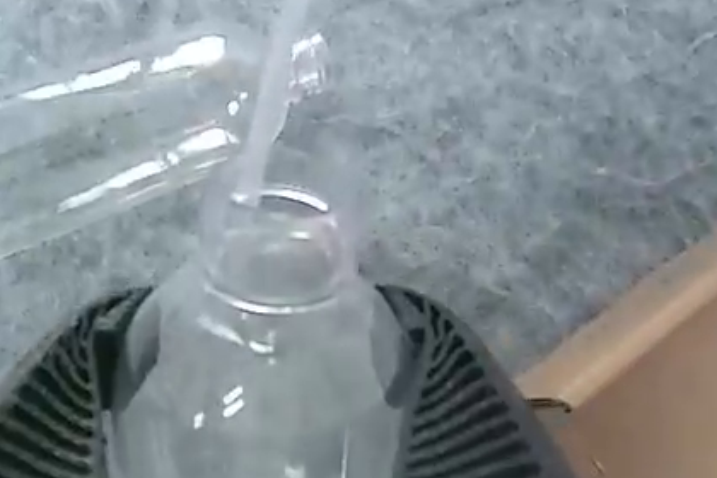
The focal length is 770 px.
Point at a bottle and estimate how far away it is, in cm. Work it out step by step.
Pixel: (31, 163)
Edges: (82, 69), (127, 207)
Apparent size = sqrt((127 - 82)^2 + (207 - 69)^2) = 145 px
Actual size: about 4.6 cm
Distance from the camera = focal length * actual size / apparent size = 770 * 4.6 / 145 = 24.4 cm
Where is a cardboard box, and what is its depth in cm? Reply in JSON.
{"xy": [695, 388], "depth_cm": 22.7}
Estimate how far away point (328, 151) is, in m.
0.240
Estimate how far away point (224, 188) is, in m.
0.230
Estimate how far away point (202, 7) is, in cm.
24.9
